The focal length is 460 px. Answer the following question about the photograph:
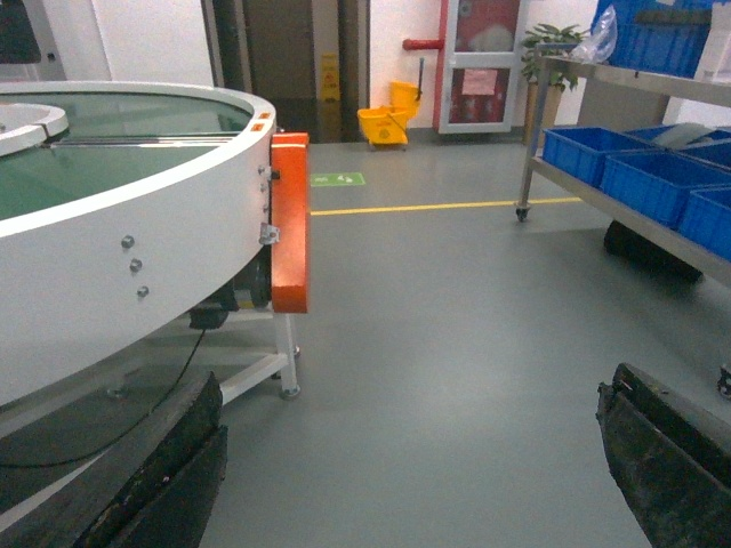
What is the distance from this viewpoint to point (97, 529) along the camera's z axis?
69 millimetres

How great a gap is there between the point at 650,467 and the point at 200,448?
85 mm

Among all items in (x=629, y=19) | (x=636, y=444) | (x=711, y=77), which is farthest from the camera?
(x=629, y=19)

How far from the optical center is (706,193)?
164.1 cm

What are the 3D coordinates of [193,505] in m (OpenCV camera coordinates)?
(-0.040, 0.048, 0.100)

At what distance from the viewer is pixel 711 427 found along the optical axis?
9.0 centimetres

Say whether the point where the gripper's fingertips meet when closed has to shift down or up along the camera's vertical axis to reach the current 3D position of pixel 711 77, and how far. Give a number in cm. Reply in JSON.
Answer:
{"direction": "up", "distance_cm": 74.1}

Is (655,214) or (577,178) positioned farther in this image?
(577,178)

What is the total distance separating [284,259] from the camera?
1.097 m

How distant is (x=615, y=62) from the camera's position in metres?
2.047

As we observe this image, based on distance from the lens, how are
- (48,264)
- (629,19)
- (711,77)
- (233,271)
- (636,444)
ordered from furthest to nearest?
(629,19)
(711,77)
(233,271)
(48,264)
(636,444)

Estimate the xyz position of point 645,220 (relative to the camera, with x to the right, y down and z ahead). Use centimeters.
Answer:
(106.0, -24.8, 179.6)

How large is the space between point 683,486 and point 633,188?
2.105 meters

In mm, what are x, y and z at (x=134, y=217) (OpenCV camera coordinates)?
(-372, -103, 709)

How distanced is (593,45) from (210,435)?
240.3 centimetres

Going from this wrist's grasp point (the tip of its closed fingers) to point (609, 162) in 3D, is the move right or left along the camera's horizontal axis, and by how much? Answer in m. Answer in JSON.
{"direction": "right", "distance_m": 1.011}

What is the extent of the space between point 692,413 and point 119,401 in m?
1.642

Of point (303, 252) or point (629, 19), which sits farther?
point (629, 19)

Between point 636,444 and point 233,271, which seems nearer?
point 636,444

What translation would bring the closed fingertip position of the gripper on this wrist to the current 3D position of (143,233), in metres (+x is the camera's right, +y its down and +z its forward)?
(-0.376, -0.103, 0.628)

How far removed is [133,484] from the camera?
0.073 m

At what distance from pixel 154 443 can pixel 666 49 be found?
2.266 meters

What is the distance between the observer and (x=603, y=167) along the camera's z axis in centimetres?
207.1

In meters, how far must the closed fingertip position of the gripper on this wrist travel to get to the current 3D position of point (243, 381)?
1.313

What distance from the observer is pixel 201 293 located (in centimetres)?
86.7

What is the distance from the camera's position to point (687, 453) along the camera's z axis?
0.078 m

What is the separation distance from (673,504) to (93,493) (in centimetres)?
9.6
